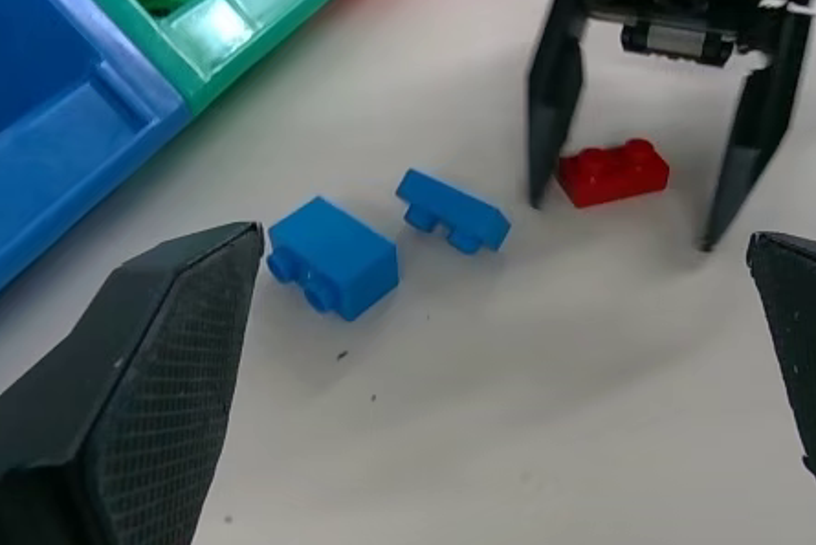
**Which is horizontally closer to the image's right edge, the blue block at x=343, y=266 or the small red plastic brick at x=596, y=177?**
The small red plastic brick.

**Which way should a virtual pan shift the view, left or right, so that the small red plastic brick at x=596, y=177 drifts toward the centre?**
Right.

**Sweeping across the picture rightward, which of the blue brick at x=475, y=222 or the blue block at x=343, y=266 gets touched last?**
The blue brick.

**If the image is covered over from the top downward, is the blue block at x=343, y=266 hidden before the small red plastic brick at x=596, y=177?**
No.

